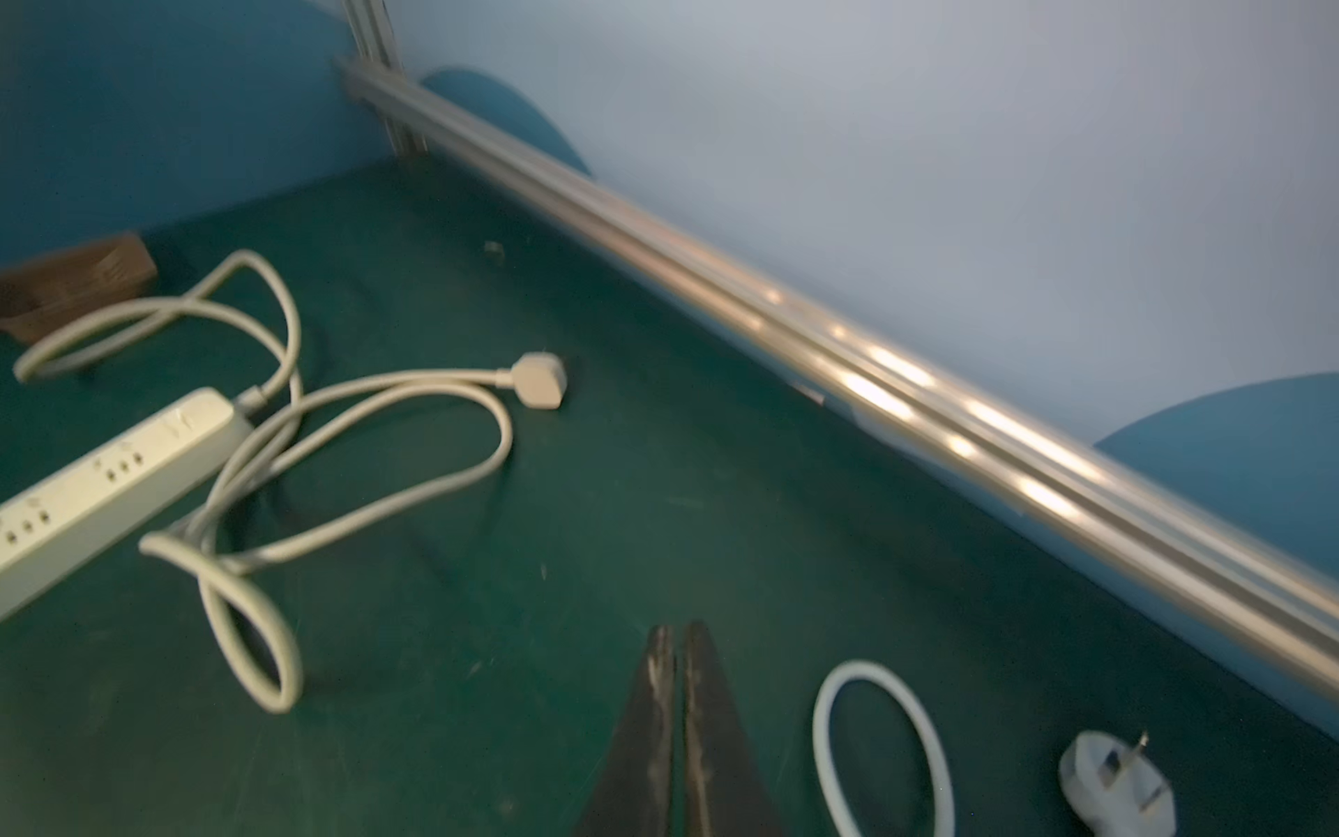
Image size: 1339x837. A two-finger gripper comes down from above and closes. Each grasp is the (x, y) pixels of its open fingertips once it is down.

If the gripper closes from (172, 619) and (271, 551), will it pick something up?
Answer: Yes

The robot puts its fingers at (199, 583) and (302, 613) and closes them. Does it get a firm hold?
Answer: No

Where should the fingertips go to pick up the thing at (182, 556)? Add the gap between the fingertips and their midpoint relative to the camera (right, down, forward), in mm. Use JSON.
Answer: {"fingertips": [[204, 624], [274, 563]], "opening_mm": 31, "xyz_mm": [-204, 88, 223]}

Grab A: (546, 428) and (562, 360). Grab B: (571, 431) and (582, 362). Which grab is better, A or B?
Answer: A

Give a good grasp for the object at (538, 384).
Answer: [[508, 407], [574, 378]]

